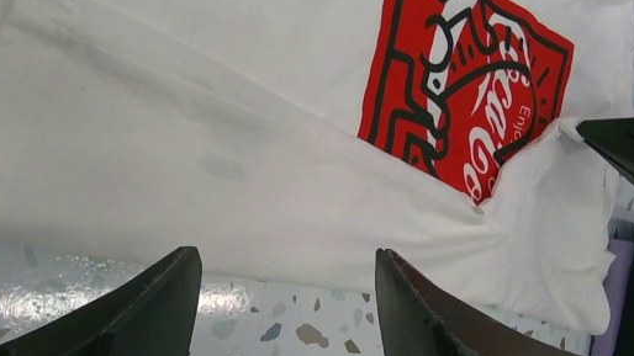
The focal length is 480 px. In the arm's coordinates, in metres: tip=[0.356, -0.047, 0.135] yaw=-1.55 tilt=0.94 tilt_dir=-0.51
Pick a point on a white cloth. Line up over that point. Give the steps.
White cloth: pixel (70, 153)
Going straight down, the gripper lands at: (156, 208)
Offset right in the picture ≈ -0.040 m
Offset up in the picture ≈ 0.029 m
Picture right, in the arm's axes = (cos(yaw), sin(yaw)) = (cos(-1.55), sin(-1.55)) = (0.021, -1.000)
Picture up, in the arm's axes = (-sin(yaw), cos(yaw)) = (1.000, 0.021)
Move = offset right × picture right + offset up × picture up = -0.040 × (0.021, -1.000) + 0.029 × (1.000, 0.021) = (0.028, 0.041) m
Target = tip + move = (0.356, -0.047) + (0.028, 0.041) = (0.384, -0.006) m
Distance to move = √(0.028² + 0.041²) = 0.050 m
Lined up before the move (within 0.02 m)? 0.050 ≥ 0.02, so no
